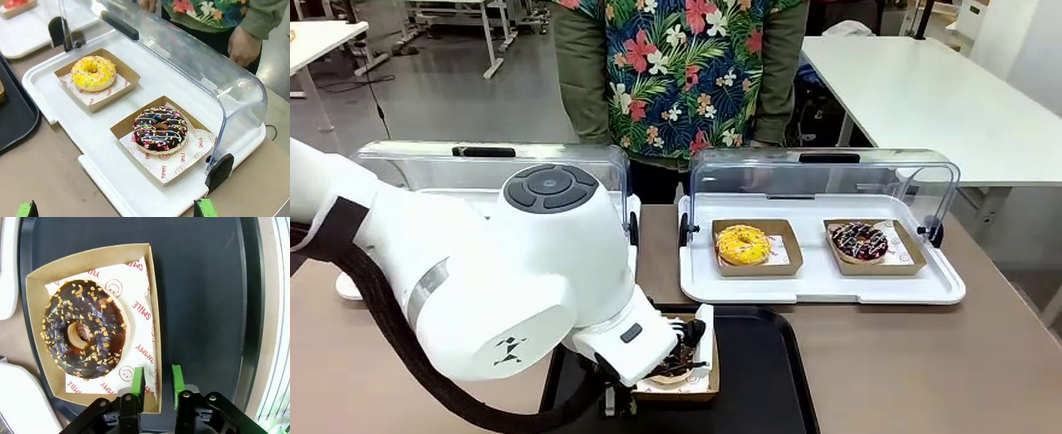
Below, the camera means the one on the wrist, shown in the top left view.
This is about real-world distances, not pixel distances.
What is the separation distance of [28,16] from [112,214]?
0.655 m

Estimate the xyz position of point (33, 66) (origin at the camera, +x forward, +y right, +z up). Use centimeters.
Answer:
(64.8, -26.3, 10.2)

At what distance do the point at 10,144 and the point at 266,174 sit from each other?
18.02 inches

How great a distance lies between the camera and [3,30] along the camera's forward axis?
2.475 ft

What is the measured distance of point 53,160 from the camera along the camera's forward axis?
48.0 cm

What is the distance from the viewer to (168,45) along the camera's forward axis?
1.278ft

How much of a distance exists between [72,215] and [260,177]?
310mm

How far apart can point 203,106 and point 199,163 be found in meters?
0.124

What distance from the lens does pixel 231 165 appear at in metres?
0.415

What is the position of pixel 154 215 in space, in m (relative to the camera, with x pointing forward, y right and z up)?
(0.410, 0.014, -0.158)

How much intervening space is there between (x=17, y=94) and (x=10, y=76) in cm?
7.6

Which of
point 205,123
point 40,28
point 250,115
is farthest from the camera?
point 40,28

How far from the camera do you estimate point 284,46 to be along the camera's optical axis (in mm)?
1956

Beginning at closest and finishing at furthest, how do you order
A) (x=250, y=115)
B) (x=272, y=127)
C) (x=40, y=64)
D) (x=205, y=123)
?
(x=250, y=115)
(x=205, y=123)
(x=40, y=64)
(x=272, y=127)

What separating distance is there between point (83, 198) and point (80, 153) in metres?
0.084

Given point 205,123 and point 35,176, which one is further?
point 205,123

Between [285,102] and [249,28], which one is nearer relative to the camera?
[249,28]

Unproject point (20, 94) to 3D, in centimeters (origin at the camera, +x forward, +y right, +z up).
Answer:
(58.5, -26.9, 3.2)

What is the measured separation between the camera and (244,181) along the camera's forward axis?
0.442m

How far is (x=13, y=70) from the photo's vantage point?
649 mm

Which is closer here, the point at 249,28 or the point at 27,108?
the point at 27,108

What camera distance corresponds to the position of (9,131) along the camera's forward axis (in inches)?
20.53

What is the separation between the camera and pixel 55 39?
0.663 meters
